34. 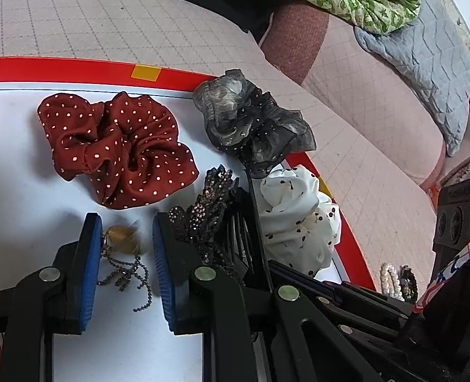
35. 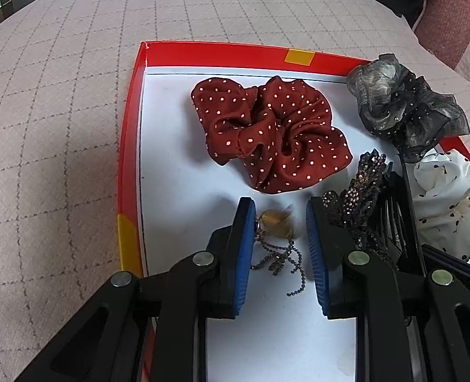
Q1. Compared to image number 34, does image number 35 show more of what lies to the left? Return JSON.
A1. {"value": "yes"}

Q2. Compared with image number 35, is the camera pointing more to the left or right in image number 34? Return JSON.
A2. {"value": "right"}

